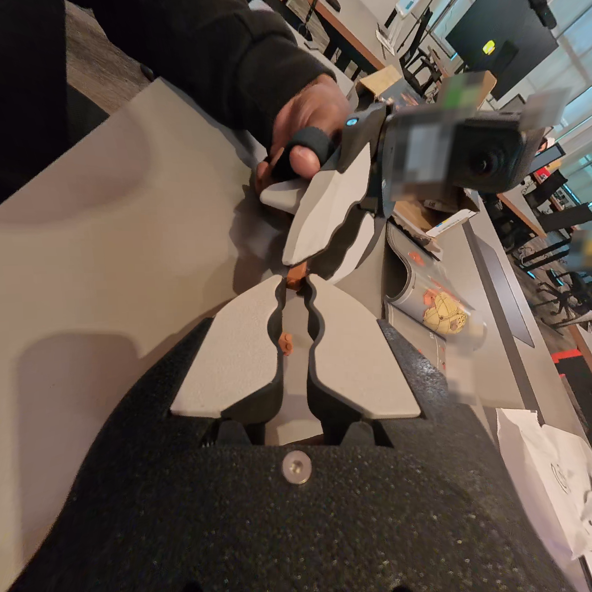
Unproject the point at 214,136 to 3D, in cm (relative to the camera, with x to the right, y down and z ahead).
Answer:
(-8.3, -16.2, 25.3)

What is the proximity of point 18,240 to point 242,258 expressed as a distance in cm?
12.8

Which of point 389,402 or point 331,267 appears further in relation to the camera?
point 331,267

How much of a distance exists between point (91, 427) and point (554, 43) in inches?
282.69

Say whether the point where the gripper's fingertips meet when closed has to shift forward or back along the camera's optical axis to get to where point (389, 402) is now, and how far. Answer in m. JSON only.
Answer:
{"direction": "back", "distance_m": 0.078}

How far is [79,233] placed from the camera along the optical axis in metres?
0.151

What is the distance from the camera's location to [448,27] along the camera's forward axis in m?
4.351

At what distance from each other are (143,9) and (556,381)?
2.528 feet

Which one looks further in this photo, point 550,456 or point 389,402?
point 550,456

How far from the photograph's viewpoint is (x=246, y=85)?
231mm

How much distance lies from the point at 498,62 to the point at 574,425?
358.9 centimetres

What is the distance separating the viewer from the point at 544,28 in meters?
3.897

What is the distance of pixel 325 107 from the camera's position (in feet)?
0.584

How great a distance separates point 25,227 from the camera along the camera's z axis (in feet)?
0.454

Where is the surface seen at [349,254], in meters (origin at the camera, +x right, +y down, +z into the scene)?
(0.036, -0.028, 0.167)

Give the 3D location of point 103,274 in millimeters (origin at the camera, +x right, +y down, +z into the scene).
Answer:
(-115, -13, 149)

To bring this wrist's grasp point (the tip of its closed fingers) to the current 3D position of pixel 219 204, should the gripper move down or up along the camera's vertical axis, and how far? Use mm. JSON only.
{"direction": "up", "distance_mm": 71}

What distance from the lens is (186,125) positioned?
23.9cm

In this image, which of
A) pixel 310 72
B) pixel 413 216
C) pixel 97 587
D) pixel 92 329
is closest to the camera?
pixel 97 587

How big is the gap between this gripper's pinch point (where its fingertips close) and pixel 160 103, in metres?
0.230

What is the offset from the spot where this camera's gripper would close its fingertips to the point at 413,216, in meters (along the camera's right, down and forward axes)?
(0.202, -0.126, 0.281)

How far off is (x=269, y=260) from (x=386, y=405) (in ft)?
0.570

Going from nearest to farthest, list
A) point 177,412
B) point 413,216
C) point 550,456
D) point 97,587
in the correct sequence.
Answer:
point 97,587
point 177,412
point 550,456
point 413,216

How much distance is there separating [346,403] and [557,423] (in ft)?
1.705

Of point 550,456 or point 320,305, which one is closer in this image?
point 320,305

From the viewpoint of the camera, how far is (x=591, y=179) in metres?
4.778

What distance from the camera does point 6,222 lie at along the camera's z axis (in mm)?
135
